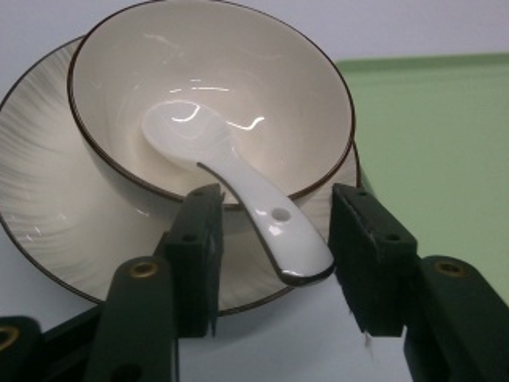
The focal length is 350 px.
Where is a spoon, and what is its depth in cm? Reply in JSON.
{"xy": [185, 131], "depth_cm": 17.1}
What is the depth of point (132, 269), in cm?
7.0
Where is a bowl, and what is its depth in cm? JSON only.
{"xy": [209, 53], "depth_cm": 17.8}
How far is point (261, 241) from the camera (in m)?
0.094
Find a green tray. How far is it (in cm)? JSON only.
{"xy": [470, 120], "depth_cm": 26.8}
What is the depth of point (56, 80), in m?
0.181
